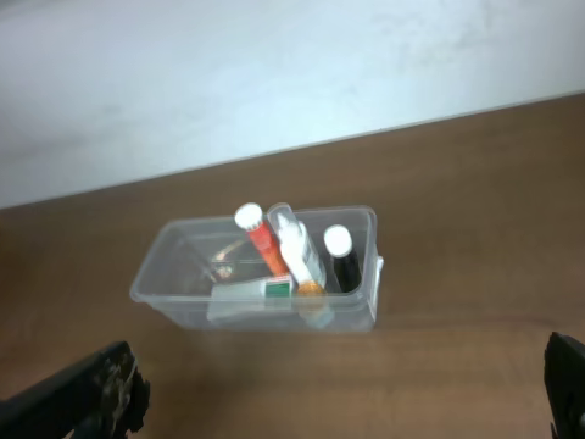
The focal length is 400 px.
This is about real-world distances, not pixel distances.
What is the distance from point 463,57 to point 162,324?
645 mm

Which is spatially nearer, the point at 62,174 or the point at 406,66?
the point at 406,66

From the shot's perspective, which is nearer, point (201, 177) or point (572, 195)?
point (572, 195)

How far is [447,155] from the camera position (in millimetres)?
643

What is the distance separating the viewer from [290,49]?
0.664 metres

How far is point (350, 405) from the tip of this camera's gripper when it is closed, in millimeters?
390

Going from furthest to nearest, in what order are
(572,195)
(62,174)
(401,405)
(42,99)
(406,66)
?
(62,174) > (42,99) > (406,66) > (572,195) > (401,405)

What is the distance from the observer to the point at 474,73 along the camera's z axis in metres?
0.653

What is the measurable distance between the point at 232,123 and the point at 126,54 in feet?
0.698

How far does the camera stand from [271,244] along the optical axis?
52.4 cm

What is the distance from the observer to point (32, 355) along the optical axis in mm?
659

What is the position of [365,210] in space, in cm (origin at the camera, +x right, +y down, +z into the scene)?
(9.1, -1.1, 48.6)

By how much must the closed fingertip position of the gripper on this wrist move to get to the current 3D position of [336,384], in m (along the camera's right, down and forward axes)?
(0.045, 0.159, 0.365)

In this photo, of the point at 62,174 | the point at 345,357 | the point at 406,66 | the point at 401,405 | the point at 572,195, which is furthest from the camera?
the point at 62,174

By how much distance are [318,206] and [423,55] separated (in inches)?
12.12

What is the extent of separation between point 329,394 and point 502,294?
23.8cm

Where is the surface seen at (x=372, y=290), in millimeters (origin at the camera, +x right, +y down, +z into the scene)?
(95, 84, 462)

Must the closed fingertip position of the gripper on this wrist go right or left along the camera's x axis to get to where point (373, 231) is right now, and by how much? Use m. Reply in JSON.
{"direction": "right", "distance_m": 0.090}

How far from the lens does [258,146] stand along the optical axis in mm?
819

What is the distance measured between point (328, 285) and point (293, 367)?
11.3 cm

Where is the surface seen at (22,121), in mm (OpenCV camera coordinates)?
(-540, -197, 834)

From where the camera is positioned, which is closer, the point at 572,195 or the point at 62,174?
the point at 572,195

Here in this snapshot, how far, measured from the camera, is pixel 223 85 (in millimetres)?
728

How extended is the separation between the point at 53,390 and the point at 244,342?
489 mm

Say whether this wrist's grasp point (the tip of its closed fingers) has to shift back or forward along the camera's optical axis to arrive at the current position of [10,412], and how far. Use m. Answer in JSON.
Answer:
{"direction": "back", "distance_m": 0.029}

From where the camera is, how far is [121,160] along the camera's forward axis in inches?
34.77

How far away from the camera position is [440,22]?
601 millimetres
